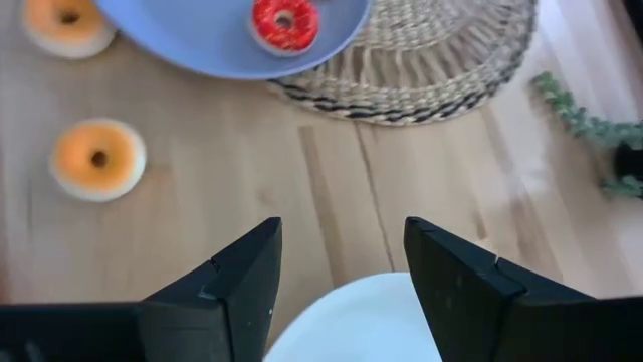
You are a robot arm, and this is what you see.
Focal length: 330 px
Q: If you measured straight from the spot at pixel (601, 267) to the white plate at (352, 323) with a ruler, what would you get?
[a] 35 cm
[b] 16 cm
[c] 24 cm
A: [c] 24 cm
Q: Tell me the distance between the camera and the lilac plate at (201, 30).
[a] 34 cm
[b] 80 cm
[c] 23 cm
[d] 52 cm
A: [c] 23 cm
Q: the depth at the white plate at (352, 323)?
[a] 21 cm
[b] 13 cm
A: [a] 21 cm
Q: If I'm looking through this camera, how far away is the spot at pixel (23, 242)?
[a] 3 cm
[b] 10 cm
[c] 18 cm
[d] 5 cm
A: [c] 18 cm
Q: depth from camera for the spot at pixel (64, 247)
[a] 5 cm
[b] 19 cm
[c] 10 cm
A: [b] 19 cm
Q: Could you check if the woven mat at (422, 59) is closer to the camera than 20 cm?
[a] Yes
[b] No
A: [b] No
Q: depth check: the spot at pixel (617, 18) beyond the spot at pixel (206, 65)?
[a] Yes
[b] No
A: [a] Yes
